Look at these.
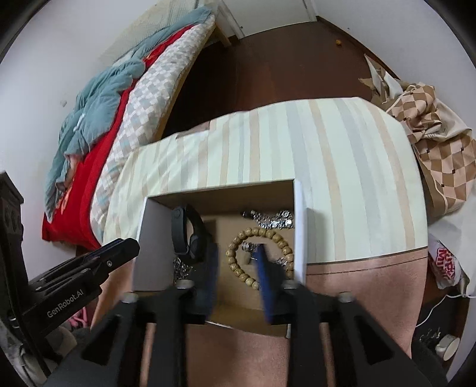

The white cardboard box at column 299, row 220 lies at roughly 5 inches from the camera.
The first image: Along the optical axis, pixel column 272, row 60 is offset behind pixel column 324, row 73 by 9 inches.
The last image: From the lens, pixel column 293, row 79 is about 35 inches away.
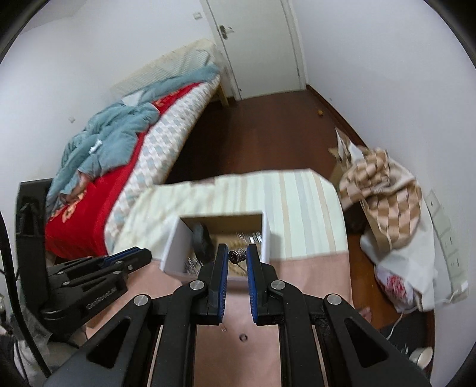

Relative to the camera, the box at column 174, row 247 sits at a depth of 13 inches.
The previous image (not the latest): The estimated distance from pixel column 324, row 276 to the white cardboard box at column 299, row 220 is 3 inches.
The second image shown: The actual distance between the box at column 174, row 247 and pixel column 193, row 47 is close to 84 inches.
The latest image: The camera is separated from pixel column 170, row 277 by 14 inches.
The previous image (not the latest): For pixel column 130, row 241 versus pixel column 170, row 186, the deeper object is pixel column 170, row 186.
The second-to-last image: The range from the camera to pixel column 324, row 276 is 6 inches.
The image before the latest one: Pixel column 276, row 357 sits 6 inches from the camera.
